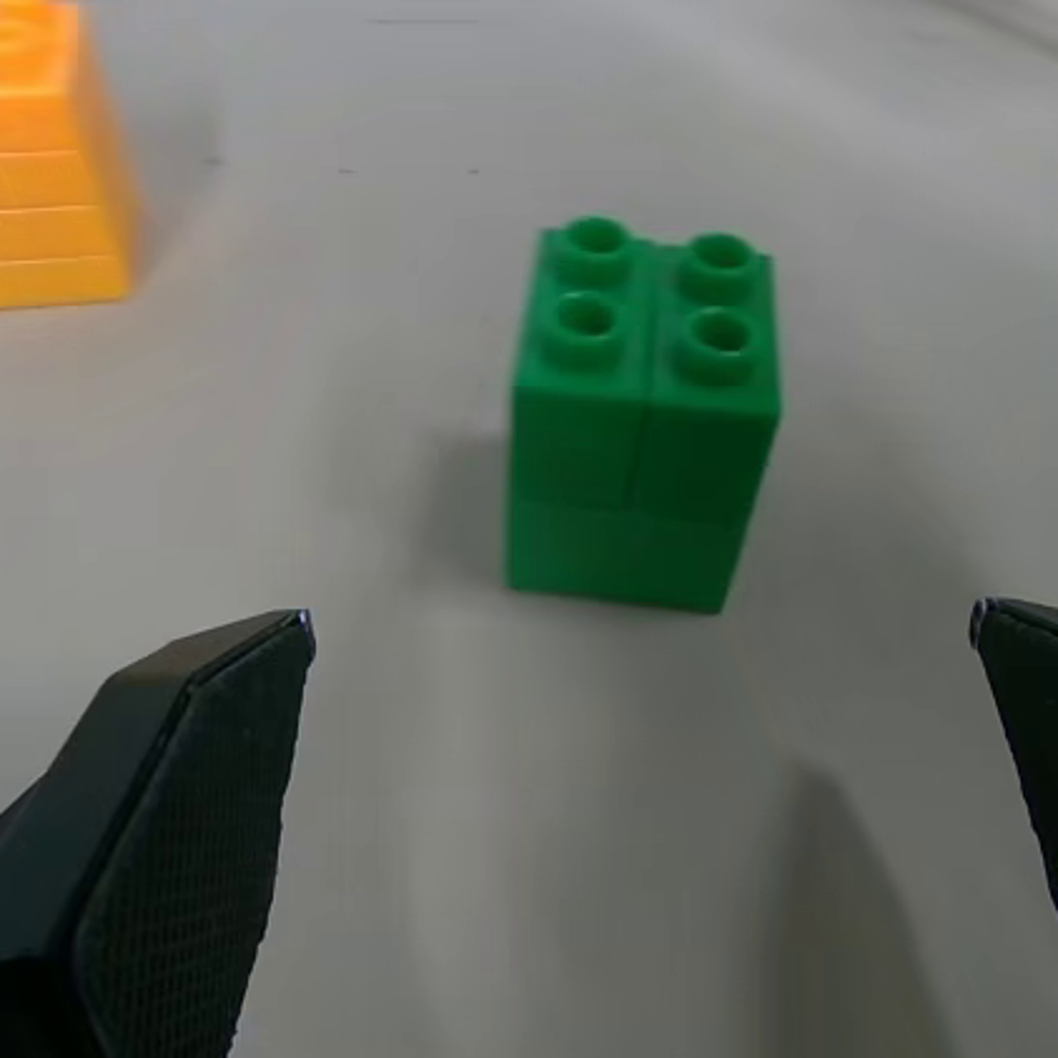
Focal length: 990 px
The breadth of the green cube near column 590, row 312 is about 0.6 inches.
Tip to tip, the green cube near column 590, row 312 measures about 1.5 inches.
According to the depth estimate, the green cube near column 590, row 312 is 4.7 inches from the camera.
